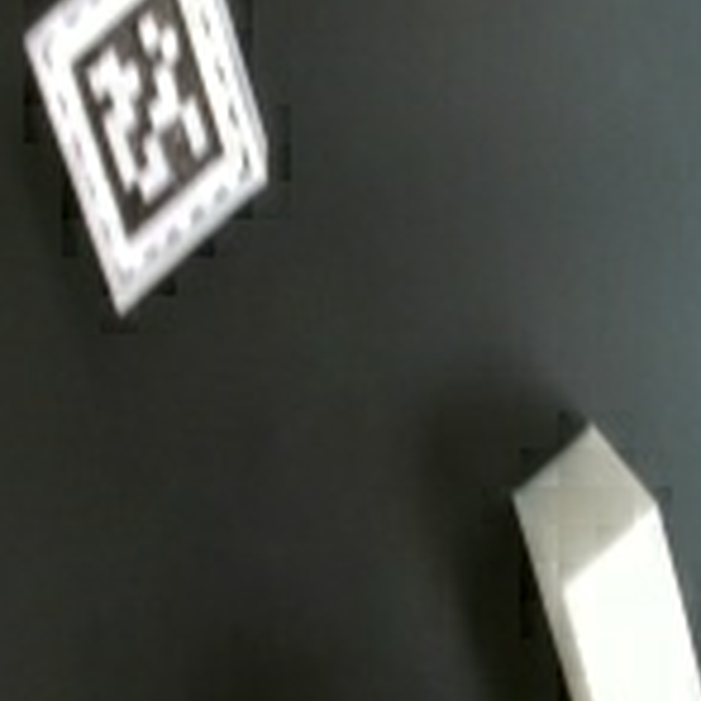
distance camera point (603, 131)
Estimated at 17.0 cm.
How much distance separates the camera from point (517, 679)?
18.6 cm from the camera.
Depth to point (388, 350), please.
Approximately 17.2 cm.
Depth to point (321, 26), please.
Around 16.1 cm.
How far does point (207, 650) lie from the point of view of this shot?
Around 17.7 cm.
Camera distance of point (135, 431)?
It's about 16.8 cm away.
